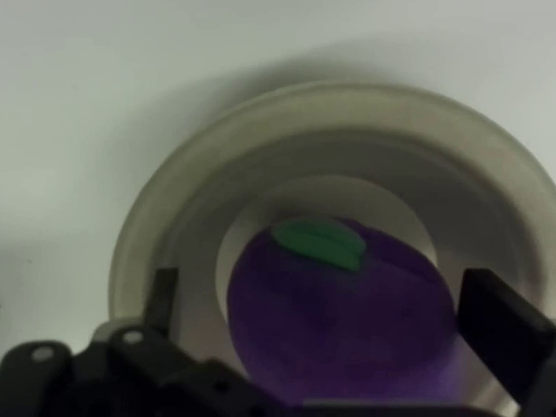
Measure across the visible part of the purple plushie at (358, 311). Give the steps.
True span ≈ 6.8 cm
Edge pixels: (228, 313), (454, 310)
Apparent span = √((454 − 228)² + (313 − 310)²) = 226 px
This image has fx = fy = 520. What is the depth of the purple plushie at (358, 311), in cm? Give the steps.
Distance from the camera = focal length × true span ÷ apparent span = 520 × 6.8 ÷ 226 = 15.6 cm
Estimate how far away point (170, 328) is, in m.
0.132
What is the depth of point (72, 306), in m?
0.221
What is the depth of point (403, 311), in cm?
15.1
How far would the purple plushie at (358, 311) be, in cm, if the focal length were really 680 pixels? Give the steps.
Distance from the camera = focal length × true span ÷ apparent span = 680 × 6.8 ÷ 226 = 20.5 cm
